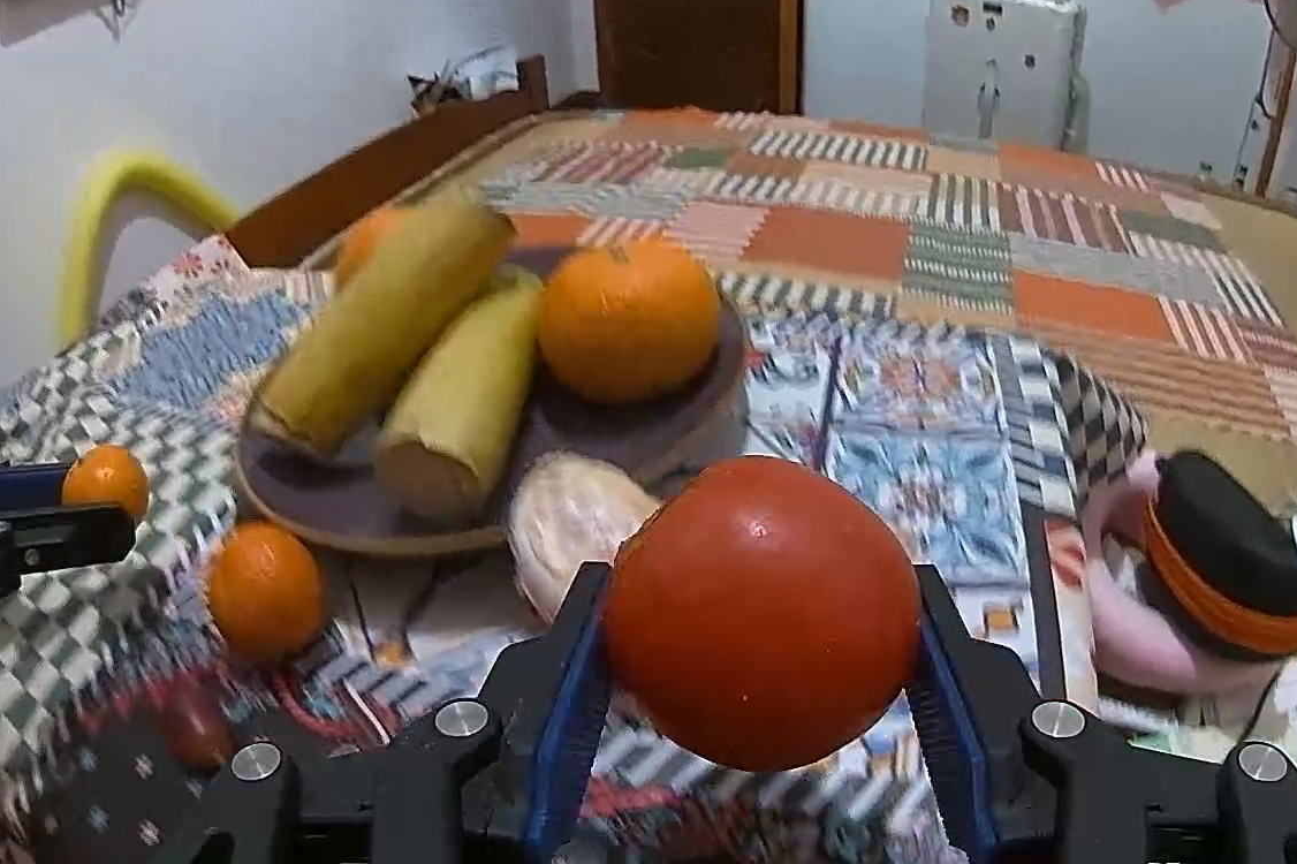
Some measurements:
<question>How wide is the red fruit at <763, 606>, for grasping purposes? Reply in plain English.</question>
<answer>For the red fruit at <763, 606>, the width is 1.7 inches.</answer>
<question>Distance between the small orange at <264, 591> and the red fruit at <763, 606> please
Reply in plain English.</question>
<answer>In the real scene, the small orange at <264, 591> and the red fruit at <763, 606> are separated by 5.6 inches, point to point.</answer>
